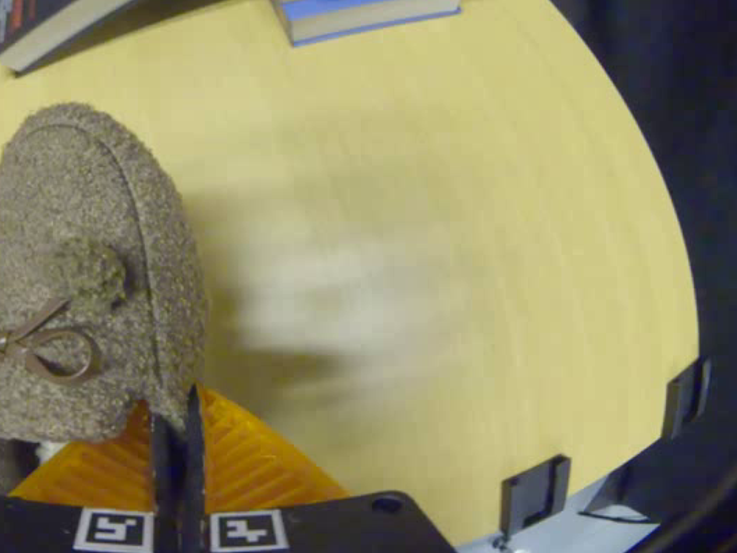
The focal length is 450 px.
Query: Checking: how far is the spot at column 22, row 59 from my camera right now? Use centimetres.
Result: 25.6 cm from the camera.
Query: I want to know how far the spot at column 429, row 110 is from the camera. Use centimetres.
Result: It's 31.7 cm away.
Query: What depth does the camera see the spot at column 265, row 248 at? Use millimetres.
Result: Roughly 289 mm.
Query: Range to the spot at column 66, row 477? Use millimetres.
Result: It's roughly 77 mm from the lens.
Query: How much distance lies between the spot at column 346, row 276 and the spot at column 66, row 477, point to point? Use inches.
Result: roughly 8.9 in
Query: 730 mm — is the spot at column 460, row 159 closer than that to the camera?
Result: Yes
